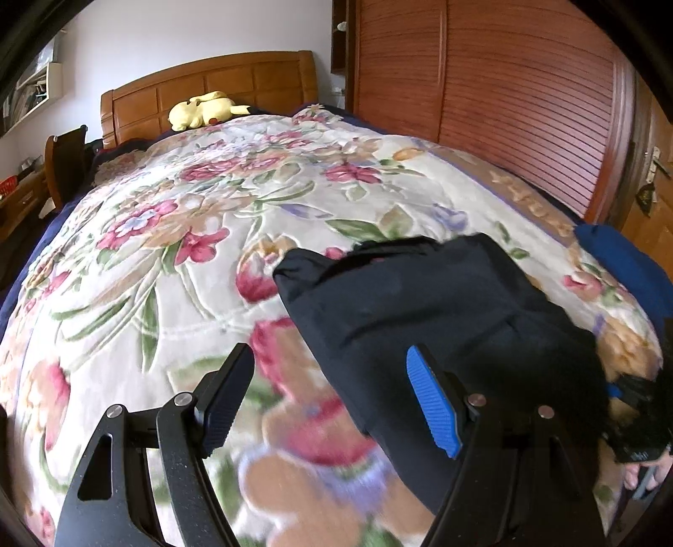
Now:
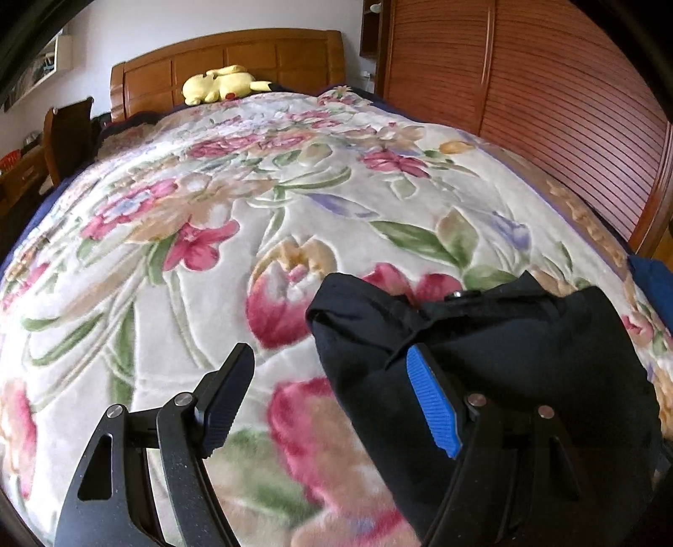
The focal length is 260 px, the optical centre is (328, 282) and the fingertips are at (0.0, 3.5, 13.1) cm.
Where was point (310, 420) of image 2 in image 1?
[277, 341]
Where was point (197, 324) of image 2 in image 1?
[202, 294]
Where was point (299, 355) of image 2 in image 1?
[271, 305]
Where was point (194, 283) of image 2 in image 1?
[198, 270]
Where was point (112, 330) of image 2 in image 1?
[139, 305]
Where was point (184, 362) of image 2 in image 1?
[194, 317]
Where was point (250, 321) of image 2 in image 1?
[238, 288]
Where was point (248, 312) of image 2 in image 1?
[237, 283]
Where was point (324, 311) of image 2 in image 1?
[282, 270]
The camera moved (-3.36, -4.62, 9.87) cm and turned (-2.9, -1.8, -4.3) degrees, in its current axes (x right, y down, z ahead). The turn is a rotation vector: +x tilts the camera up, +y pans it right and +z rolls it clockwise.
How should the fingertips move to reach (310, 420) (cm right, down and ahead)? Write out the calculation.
In image 1: (277, 341)
Lens distortion: too large to triangulate
Estimated depth ~ 14.7 cm
Right of the camera ~ -1.2 cm
Down from the camera ~ 8.6 cm
Offset = (right, down, depth) - fingertips = (-1.2, 8.6, 14.7) - (0.0, 3.5, 13.1) = (-1.2, 5.1, 1.6) cm
Is that point where the fingertips would close? no
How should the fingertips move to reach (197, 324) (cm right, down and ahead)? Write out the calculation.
In image 1: (202, 294)
Lens distortion: too large to triangulate
Estimated depth ~ 19.2 cm
Right of the camera ~ -10.8 cm
Down from the camera ~ 3.4 cm
Offset = (right, down, depth) - fingertips = (-10.8, 3.4, 19.2) - (0.0, 3.5, 13.1) = (-10.8, -0.1, 6.1) cm
Is that point where the fingertips would close? no
